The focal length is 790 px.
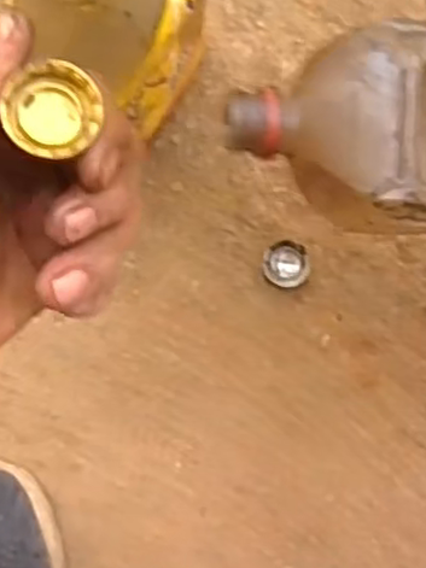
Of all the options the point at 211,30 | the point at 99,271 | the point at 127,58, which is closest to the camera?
the point at 99,271

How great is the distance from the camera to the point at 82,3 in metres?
0.335

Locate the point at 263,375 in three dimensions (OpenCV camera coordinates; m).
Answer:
(0.034, 0.061, 0.531)

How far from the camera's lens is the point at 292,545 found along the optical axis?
533 millimetres

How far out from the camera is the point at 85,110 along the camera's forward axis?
25.9cm

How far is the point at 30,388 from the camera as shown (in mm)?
536

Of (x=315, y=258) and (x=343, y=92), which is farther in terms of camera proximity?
(x=315, y=258)

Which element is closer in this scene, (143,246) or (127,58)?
(127,58)

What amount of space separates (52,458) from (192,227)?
0.581ft

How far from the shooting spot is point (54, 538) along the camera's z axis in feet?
1.728

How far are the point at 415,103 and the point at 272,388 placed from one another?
0.258m

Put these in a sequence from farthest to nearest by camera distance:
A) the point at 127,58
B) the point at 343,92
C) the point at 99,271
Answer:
the point at 127,58 → the point at 343,92 → the point at 99,271

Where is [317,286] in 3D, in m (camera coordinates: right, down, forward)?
(0.070, 0.002, 0.528)

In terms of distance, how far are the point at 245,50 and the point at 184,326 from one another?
18.8 centimetres

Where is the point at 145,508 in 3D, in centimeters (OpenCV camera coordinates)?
(-4.4, 14.8, 53.8)

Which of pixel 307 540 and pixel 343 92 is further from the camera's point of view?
pixel 307 540

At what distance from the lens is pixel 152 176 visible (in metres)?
0.528

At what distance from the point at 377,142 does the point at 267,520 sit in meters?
0.303

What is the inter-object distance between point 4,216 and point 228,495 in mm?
298

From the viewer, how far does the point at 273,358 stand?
0.530m

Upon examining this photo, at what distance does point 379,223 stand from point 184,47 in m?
0.188

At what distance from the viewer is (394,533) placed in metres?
0.534

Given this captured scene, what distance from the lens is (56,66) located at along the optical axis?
25.5 centimetres
